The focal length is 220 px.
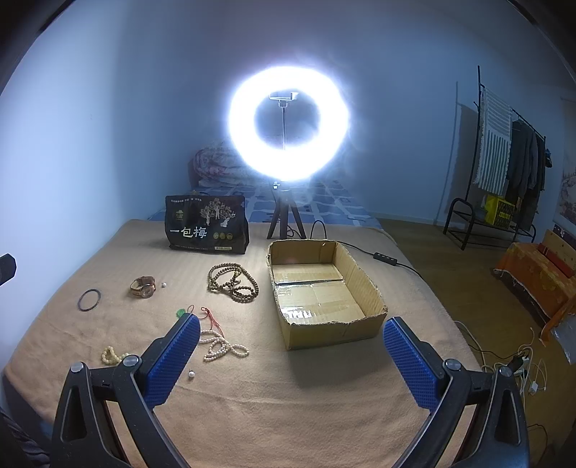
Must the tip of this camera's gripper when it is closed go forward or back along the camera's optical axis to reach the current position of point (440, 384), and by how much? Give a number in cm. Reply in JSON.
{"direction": "back", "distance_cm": 7.5}

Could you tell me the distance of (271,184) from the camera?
51.34 inches

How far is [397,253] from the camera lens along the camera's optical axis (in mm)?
649

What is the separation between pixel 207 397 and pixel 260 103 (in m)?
0.594

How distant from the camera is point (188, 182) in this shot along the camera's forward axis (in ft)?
4.042

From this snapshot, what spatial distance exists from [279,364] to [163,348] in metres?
0.265

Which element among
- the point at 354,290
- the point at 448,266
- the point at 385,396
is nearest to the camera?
the point at 385,396

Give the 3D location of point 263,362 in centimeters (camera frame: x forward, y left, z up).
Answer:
(30.3, 4.0, -16.8)

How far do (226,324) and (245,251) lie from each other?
26.7cm

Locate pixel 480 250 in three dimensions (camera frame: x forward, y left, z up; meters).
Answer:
(1.492, -1.768, 0.003)

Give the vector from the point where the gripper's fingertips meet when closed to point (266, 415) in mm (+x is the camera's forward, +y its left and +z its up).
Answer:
(98, 32, -176)

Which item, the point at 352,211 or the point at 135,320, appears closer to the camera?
the point at 135,320

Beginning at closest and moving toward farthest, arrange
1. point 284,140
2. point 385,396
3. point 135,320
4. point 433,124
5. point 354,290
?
1. point 385,396
2. point 135,320
3. point 354,290
4. point 284,140
5. point 433,124

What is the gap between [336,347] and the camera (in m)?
0.332

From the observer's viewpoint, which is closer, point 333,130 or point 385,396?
point 385,396

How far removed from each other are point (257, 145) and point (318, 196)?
2.505 feet

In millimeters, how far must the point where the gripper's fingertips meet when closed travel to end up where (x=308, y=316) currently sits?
270

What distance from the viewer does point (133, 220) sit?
697 mm

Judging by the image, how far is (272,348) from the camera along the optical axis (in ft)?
1.075

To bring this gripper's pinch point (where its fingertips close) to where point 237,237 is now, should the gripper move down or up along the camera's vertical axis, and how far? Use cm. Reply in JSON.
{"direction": "up", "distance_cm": 7.1}

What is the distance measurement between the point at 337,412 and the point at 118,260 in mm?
640

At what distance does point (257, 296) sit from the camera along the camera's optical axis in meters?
0.437

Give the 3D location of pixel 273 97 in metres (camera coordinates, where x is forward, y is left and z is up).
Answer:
(0.430, 0.039, 0.362)

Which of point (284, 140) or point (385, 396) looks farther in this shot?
point (284, 140)

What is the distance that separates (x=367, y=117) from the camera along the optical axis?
59.93 inches

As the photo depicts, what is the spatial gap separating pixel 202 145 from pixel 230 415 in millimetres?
1341

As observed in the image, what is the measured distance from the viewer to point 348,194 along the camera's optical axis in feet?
4.367
